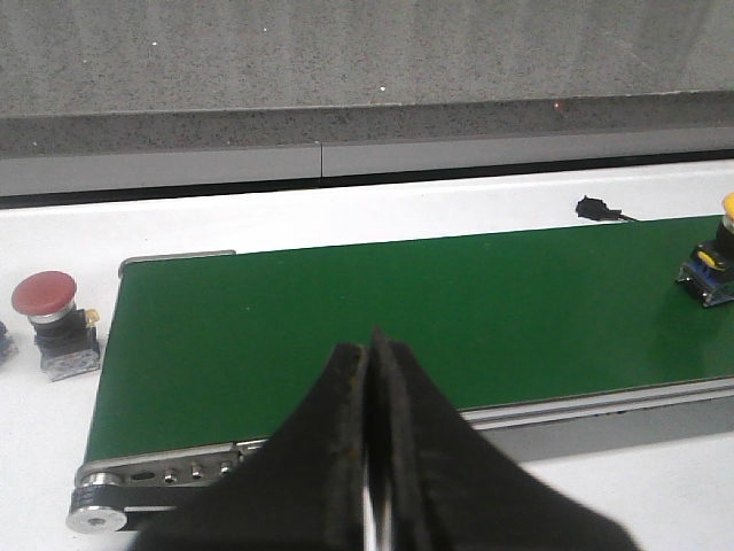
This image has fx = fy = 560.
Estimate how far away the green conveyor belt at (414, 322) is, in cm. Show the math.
True size: about 38.5 cm
Edge pixels: (105, 363), (678, 287)
Apparent size = sqrt((678 - 105)^2 + (363 - 287)^2) = 578 px
Depth = focal length * true size / apparent size = 560 * 38.5 / 578 = 37.3 cm
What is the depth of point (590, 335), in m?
0.367
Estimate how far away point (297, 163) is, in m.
0.578
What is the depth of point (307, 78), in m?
0.571
